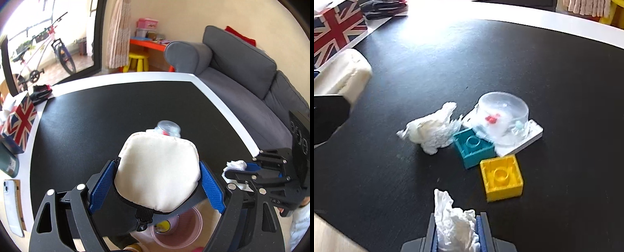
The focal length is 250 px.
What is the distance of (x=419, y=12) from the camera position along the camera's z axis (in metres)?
0.553

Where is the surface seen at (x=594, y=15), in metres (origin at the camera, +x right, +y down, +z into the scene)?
(0.687, -0.626, 1.184)

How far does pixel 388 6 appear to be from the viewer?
0.552 meters

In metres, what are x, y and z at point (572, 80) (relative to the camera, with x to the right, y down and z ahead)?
(0.142, -0.065, 0.325)

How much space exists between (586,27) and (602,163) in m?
0.326

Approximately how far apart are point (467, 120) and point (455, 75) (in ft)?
0.331

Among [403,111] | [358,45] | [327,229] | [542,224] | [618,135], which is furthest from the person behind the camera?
[327,229]

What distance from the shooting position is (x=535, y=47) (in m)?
0.387

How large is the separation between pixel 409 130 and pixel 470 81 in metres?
0.128

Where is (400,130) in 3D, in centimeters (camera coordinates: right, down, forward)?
(-8.1, 0.5, 29.3)

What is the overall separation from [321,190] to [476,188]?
175 millimetres

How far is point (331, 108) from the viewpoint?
122mm

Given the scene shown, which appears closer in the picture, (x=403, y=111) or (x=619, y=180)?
(x=619, y=180)

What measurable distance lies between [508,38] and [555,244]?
13.37 inches

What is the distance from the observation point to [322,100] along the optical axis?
0.385ft

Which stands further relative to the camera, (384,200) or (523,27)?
(523,27)

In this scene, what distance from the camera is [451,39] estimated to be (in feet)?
1.417

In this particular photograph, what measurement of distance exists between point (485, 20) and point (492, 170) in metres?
0.360

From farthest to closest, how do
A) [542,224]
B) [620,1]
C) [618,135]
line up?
[620,1] > [618,135] > [542,224]

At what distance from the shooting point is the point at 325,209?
228mm

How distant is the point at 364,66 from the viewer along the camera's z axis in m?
0.142

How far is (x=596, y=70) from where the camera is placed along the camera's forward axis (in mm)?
340

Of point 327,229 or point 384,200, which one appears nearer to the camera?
point 384,200
